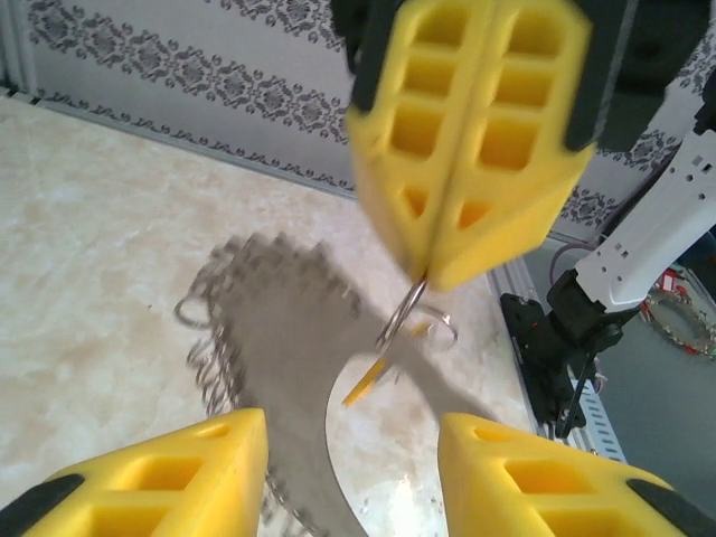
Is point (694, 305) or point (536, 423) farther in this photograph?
point (694, 305)

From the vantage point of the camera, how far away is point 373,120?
0.306ft

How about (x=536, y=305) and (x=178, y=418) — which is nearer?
(x=178, y=418)

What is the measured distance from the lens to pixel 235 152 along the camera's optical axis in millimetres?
730

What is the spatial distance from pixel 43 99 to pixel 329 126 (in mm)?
409

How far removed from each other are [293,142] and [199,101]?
0.15 meters

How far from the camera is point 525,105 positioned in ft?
0.30

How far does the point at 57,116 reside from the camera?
57.7 cm

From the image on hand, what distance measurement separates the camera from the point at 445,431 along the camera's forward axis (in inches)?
3.47

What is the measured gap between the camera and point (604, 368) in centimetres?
63.5

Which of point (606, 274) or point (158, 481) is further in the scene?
point (606, 274)

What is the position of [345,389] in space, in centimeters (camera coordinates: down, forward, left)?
(12.2, 45.8, 0.6)

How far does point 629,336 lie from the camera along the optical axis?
71.3 cm

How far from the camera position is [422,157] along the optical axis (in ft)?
0.33

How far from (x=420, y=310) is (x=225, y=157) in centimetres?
38.2

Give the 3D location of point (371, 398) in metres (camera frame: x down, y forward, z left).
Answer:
(0.133, 0.462, -0.023)

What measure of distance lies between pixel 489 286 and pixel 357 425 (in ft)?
1.10
